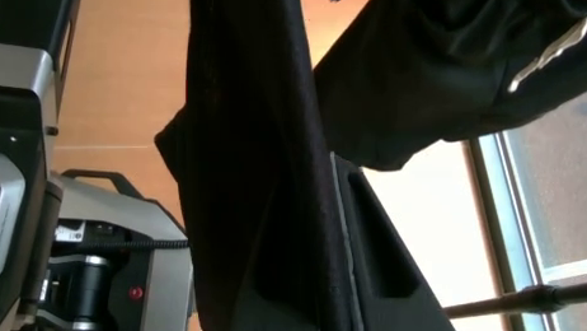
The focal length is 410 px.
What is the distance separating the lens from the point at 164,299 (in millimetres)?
910

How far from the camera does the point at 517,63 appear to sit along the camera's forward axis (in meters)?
0.531

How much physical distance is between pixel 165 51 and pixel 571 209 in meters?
1.353

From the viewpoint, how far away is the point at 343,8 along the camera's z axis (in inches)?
64.69

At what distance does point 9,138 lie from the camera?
41.2cm

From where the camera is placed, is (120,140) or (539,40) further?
(120,140)

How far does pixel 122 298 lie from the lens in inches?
35.82

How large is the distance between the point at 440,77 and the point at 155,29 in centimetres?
119.6

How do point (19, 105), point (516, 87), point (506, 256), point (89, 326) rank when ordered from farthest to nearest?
point (506, 256) → point (89, 326) → point (516, 87) → point (19, 105)

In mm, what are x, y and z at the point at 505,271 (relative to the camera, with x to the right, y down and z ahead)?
(660, 331, 1269)

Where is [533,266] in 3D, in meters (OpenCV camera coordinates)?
(0.744, 0.314, 1.264)

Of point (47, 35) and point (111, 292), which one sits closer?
point (47, 35)

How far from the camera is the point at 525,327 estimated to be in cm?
120.2

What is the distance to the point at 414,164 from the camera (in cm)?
139.0

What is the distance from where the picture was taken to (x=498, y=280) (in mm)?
1265

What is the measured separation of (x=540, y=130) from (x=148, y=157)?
120.4cm

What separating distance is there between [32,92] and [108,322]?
68.3 cm

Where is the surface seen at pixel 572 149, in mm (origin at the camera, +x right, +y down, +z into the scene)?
(772, -43, 1143)

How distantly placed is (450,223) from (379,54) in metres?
0.947

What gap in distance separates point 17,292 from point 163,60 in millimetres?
1131

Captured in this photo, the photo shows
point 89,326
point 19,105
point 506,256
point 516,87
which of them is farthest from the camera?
point 506,256

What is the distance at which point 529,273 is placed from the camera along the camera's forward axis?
1.257 metres

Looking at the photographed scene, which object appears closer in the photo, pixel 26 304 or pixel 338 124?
pixel 26 304
